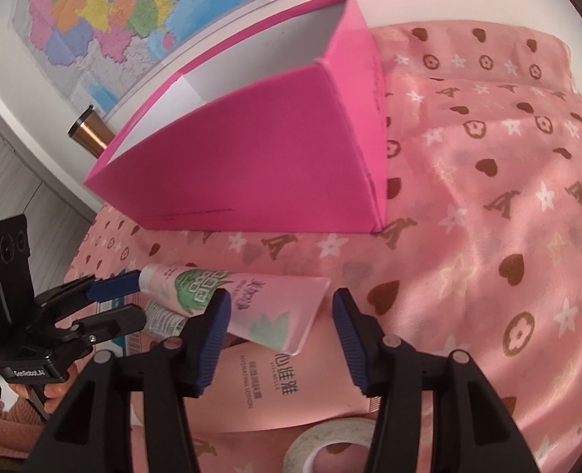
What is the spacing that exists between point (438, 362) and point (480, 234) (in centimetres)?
8.5

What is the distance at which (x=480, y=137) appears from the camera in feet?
0.462

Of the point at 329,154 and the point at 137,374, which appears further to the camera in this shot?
the point at 329,154

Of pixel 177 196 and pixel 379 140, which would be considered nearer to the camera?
pixel 379 140

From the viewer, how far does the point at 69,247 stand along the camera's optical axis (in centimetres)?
102.7

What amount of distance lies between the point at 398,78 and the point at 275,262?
0.788ft

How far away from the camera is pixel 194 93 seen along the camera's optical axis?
348 mm

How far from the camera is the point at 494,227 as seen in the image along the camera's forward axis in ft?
0.363

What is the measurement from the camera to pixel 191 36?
286mm

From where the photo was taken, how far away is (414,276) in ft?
0.399

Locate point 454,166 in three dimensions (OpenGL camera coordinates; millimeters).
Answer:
(116, 49, -143)

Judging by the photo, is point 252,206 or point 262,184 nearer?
point 262,184

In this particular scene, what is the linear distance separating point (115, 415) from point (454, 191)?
0.654 ft

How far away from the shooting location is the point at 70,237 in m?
1.036

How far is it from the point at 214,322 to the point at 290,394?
0.173 ft

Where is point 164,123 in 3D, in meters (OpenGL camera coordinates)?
(-0.189, 0.171, -0.313)

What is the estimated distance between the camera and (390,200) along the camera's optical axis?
0.514 feet

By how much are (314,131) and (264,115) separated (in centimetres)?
2.1

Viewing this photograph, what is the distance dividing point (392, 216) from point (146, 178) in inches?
6.92

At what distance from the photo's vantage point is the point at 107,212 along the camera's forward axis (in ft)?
1.358

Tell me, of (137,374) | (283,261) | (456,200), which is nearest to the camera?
(137,374)

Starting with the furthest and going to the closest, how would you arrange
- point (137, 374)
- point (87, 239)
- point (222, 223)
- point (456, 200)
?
point (87, 239)
point (222, 223)
point (456, 200)
point (137, 374)

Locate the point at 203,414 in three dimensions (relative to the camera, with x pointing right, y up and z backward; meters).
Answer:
(-0.050, -0.105, -0.111)
